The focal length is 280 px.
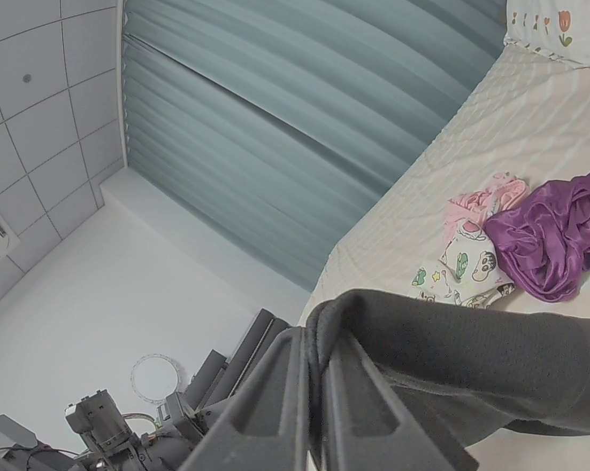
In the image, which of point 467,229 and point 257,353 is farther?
point 257,353

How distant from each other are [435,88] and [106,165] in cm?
335.7

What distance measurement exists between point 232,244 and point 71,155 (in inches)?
76.89

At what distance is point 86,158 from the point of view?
2.46 metres

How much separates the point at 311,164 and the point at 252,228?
113.8cm

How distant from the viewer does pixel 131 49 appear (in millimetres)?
1883

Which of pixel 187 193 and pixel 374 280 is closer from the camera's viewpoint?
pixel 374 280

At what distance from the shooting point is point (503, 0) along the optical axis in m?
0.80

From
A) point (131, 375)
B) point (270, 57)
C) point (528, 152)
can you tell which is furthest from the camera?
point (131, 375)

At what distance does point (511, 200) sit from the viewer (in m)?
0.40

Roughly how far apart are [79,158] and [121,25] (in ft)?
4.55

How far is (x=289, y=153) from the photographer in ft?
6.50

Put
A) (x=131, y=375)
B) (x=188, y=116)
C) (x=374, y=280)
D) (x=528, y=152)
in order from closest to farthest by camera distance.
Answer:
(x=528, y=152), (x=374, y=280), (x=188, y=116), (x=131, y=375)

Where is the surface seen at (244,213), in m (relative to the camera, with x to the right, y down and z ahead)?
(-0.500, -0.207, 2.739)

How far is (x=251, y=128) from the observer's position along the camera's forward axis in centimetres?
196.3

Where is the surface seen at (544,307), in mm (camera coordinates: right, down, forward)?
(333, 113, 294)

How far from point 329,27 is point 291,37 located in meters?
0.25

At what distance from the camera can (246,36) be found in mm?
1454

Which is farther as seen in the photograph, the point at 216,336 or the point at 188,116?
the point at 216,336

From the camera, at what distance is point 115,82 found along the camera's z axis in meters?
2.15

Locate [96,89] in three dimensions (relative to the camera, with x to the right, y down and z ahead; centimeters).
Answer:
(-185.6, -125.9, 199.6)

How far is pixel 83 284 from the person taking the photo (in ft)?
8.87

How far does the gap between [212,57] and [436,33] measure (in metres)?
1.47
